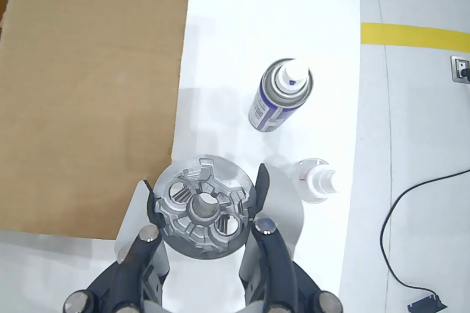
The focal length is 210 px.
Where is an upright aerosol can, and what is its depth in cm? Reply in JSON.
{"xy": [281, 95], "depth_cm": 16.7}
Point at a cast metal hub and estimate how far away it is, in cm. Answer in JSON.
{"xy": [202, 220], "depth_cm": 11.1}
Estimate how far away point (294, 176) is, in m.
0.17
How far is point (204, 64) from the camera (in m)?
0.27
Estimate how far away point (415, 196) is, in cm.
77.2
